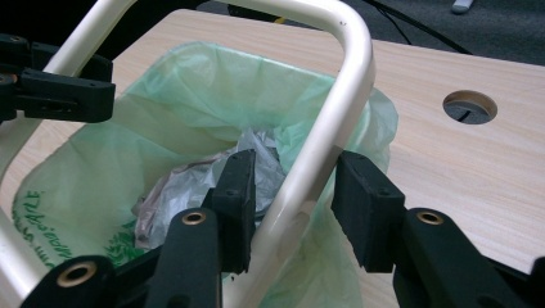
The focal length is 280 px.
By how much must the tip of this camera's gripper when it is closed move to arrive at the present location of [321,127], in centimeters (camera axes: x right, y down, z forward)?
(0.9, -1.8, -1.5)

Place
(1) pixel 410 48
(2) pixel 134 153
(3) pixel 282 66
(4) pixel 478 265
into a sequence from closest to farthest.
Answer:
(4) pixel 478 265
(3) pixel 282 66
(2) pixel 134 153
(1) pixel 410 48

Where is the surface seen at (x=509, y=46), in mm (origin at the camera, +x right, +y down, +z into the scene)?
(987, -447, 1146)

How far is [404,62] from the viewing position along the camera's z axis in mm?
352

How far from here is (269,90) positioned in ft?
0.633

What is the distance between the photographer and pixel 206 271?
50 millimetres

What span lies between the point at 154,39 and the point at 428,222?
1.822 feet

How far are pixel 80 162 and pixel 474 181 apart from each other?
1.031 ft

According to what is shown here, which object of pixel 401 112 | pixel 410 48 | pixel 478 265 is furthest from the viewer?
pixel 410 48

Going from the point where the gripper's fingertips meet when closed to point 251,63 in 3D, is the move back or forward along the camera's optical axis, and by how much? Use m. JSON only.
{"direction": "forward", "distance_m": 0.074}

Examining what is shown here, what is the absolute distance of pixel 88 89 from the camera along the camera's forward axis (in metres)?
0.139

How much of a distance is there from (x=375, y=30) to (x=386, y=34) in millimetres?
57

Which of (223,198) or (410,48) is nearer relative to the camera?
(223,198)

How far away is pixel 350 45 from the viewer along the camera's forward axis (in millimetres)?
109

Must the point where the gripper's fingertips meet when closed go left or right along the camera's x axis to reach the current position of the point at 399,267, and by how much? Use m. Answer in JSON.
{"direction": "right", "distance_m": 0.024}

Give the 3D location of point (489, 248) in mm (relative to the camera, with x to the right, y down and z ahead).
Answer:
(172, 74, 218)

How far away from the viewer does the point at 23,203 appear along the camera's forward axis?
157 mm

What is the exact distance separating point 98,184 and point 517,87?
406 millimetres

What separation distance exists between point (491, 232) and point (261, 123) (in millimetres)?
205

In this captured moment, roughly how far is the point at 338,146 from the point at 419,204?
0.189 m

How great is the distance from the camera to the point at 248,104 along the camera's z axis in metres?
0.208

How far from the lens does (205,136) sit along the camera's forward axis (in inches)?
9.11

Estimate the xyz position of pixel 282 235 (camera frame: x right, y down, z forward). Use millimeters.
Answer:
(3, 25, 88)

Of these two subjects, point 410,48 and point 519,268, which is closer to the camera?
point 519,268

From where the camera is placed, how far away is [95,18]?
14.1 centimetres

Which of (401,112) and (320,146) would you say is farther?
(401,112)

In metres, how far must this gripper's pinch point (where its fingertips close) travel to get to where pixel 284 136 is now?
0.084
